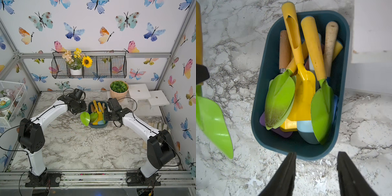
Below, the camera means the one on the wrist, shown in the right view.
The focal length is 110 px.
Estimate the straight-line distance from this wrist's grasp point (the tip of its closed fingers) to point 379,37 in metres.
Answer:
0.101

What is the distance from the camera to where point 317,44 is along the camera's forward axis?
18.2 cm

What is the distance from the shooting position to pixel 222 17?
422mm

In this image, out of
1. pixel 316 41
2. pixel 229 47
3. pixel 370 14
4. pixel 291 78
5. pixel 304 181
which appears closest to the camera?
pixel 370 14

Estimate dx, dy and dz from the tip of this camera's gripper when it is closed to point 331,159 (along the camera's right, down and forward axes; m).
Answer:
(0.058, 0.067, 0.121)

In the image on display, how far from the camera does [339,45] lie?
195 millimetres

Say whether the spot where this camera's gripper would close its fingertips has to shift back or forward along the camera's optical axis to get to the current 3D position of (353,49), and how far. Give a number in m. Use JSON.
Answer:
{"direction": "back", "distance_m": 0.021}

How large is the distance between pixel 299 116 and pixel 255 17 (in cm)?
32.7

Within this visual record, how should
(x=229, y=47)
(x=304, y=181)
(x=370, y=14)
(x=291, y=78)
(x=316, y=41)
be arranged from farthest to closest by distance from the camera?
(x=229, y=47)
(x=304, y=181)
(x=291, y=78)
(x=316, y=41)
(x=370, y=14)

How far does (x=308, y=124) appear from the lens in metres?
0.209

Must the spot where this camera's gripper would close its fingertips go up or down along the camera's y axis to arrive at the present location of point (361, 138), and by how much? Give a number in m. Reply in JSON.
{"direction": "down", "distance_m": 0.024}

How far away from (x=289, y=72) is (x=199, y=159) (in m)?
0.367

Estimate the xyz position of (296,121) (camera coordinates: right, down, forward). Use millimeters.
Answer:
(6, 42, 216)

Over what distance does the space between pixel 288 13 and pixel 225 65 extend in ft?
0.915

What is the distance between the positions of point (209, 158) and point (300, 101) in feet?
1.048

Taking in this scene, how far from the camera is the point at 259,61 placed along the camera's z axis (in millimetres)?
326

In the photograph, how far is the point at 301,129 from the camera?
0.214 meters

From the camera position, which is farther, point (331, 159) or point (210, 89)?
point (210, 89)

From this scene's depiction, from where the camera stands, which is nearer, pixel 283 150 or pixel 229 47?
pixel 283 150

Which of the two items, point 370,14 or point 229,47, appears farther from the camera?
point 229,47

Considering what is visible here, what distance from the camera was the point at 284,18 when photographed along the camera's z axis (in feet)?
0.640

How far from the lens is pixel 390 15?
0.211ft

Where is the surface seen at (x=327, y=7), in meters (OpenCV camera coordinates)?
(0.083, -0.210, 0.262)

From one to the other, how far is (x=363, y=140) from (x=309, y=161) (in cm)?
11.9

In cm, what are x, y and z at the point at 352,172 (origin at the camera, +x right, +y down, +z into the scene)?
(3.7, 4.4, 6.5)

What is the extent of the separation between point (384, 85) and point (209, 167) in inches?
18.53

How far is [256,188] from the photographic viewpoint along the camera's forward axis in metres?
0.278
